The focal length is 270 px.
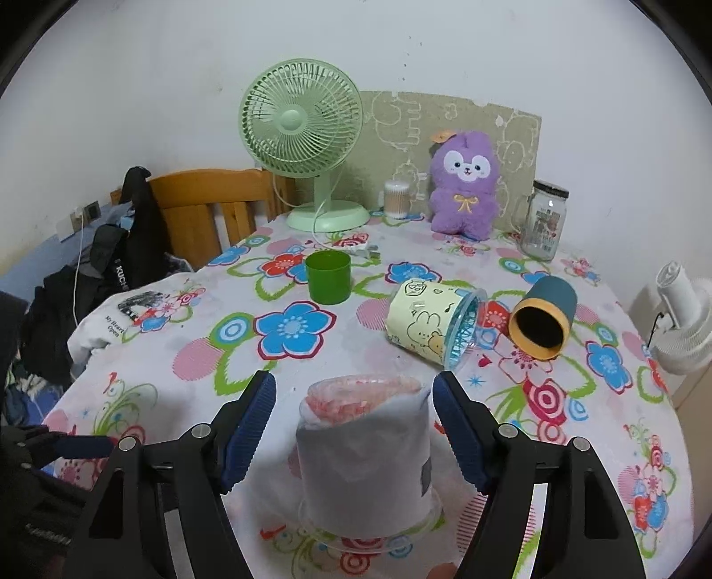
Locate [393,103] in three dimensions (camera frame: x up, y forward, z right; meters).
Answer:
(0.432, 0.466, 0.084)

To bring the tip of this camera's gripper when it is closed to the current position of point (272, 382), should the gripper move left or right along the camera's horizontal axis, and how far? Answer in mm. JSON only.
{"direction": "left", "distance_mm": 36}

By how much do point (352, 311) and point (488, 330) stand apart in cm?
15.2

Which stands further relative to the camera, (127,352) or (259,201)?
(259,201)

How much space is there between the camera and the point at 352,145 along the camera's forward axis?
0.40 metres

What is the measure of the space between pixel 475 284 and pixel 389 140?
384mm

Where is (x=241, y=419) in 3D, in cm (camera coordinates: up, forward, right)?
(-3.7, 7.9, -3.7)

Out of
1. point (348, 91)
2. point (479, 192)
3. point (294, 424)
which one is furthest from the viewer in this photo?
point (479, 192)

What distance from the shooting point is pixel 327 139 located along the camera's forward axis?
37.6 centimetres

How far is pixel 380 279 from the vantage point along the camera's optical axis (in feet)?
1.17

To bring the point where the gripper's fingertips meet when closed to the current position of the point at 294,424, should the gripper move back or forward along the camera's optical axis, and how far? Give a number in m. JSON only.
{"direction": "forward", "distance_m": 0.060}

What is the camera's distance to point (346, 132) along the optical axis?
37.7 cm

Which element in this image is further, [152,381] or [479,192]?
[479,192]

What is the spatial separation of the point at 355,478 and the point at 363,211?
526mm

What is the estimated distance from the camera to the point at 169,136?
2.065 ft

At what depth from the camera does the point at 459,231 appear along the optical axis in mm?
498

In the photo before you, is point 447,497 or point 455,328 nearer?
point 447,497

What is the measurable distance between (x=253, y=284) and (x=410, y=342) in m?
0.23

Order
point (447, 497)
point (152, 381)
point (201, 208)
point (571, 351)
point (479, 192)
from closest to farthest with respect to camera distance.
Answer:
point (447, 497)
point (152, 381)
point (571, 351)
point (479, 192)
point (201, 208)

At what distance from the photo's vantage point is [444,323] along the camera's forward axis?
195 millimetres

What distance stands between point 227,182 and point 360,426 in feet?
2.45

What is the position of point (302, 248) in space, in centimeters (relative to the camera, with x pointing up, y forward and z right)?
(9.4, 44.0, -8.4)

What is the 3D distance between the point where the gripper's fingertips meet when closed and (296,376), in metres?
0.11

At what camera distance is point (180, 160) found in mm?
673

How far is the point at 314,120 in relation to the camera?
1.152 ft

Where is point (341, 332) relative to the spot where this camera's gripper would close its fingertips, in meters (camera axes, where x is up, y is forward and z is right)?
(0.009, 0.144, -0.013)

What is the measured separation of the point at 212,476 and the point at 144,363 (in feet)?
0.83
